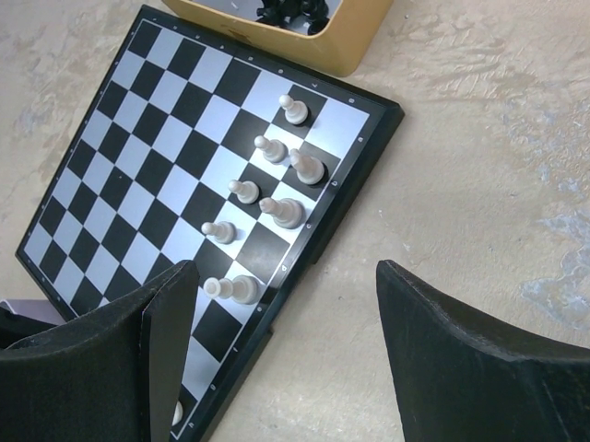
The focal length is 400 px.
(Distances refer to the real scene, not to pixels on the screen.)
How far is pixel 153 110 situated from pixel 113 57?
0.387 ft

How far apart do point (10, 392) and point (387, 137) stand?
23.5 cm

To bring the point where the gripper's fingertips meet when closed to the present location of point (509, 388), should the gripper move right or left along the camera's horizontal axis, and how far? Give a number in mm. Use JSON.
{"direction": "right", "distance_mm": 36}

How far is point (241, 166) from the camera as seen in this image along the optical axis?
288 mm

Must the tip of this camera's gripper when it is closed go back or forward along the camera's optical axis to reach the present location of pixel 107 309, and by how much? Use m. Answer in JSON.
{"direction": "back", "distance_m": 0.054}

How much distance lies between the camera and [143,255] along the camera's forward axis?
12.47 inches

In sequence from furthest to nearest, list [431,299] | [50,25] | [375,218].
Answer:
[50,25], [375,218], [431,299]

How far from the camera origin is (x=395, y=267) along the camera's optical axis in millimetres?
135

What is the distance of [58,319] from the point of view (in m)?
0.35

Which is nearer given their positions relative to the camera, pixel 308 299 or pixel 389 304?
pixel 389 304

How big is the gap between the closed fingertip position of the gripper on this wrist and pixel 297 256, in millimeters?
107

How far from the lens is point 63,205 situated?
37.6 cm

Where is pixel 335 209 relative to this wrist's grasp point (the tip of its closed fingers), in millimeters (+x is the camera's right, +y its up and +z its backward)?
(28, 25, -103)

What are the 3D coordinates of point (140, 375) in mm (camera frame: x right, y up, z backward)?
(-36, -36, -93)

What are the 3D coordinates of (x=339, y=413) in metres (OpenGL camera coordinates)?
(0.027, -0.118, -0.242)

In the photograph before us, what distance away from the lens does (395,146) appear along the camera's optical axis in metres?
0.26

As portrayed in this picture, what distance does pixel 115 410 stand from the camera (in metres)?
0.08

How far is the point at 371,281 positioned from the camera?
0.25 meters

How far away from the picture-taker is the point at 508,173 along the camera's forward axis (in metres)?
0.23

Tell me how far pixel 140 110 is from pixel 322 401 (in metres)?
0.28

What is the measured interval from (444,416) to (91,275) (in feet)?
1.08

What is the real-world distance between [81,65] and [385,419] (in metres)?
0.45

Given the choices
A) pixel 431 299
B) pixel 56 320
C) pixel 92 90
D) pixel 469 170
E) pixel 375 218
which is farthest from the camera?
pixel 92 90

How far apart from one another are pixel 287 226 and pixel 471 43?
16.0 centimetres

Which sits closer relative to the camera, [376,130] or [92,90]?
[376,130]

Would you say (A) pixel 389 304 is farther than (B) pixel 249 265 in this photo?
No

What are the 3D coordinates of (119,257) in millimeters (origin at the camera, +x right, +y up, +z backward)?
(-146, -30, -329)
